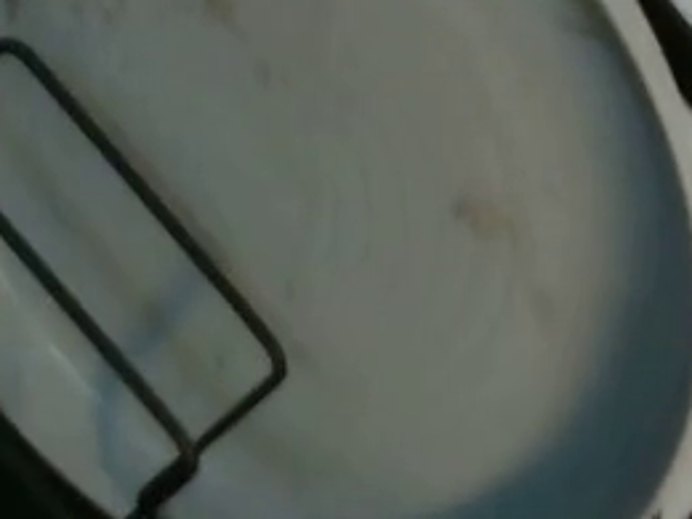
Pixel (501,238) is less than 490 mm from camera, true?
Answer:
yes
Pixel (94,456) and pixel (208,272): distance in mm? Digits only.
Answer:
64
How distant is pixel (230,240) from pixel (427,99) in mm? Digits only.
Answer:
62
Looking at this photo, what's the depth of pixel (427,99) in mm? Digits only.
Answer:
336
How far is pixel (501,238) from pixel (131,211) in mm? Digits only.
Answer:
89
Quick one: depth of pixel (208,272) in mm? Digits only.
Answer:
370
What's the camera's distance to pixel (131,211) in mm? Digits only.
Answer:
378
How far does the camera sit from pixel (25,397) in mm? Digits only.
Answer:
401
